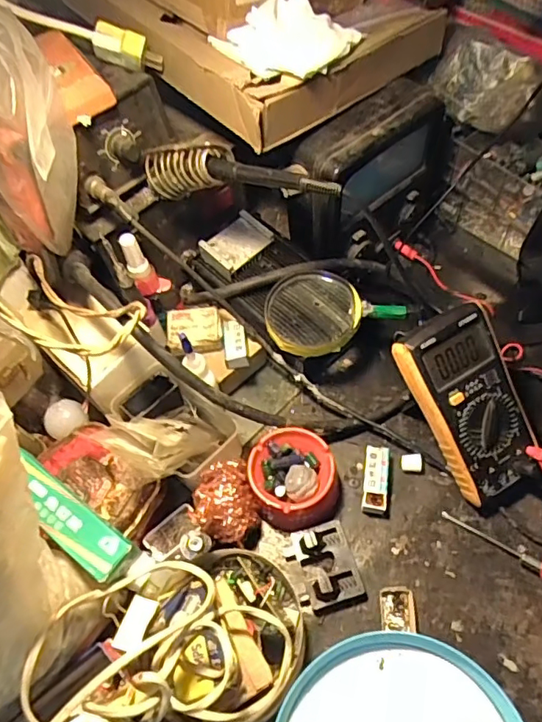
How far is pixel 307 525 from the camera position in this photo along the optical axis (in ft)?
1.646

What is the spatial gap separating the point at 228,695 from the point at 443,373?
312mm

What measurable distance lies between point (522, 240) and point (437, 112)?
7.07 inches

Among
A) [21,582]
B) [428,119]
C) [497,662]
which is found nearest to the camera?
[21,582]

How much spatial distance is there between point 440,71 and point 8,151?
44.4 centimetres

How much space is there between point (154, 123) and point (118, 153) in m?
0.045

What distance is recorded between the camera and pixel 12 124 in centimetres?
41.1

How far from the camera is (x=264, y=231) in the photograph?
59.1cm

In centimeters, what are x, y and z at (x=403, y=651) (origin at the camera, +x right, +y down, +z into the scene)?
(10.2, 22.4, 40.3)

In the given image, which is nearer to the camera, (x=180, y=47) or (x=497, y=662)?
(x=497, y=662)

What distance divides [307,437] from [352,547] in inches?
4.24

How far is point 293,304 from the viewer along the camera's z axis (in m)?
0.558

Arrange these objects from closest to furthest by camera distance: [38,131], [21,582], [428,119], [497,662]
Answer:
1. [21,582]
2. [38,131]
3. [497,662]
4. [428,119]

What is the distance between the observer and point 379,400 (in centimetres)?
56.4

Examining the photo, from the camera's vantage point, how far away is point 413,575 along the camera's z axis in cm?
46.7

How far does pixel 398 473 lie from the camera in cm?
51.7

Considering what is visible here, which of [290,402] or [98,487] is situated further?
[290,402]

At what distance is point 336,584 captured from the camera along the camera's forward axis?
0.457 m

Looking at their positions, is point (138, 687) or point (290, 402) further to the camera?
point (290, 402)

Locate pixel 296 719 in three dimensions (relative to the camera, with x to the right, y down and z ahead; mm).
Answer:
(19, 265, 385)

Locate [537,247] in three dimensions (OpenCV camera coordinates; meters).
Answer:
(0.290, -0.122, 0.586)

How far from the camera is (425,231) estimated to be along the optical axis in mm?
663

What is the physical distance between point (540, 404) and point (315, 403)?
0.756 ft
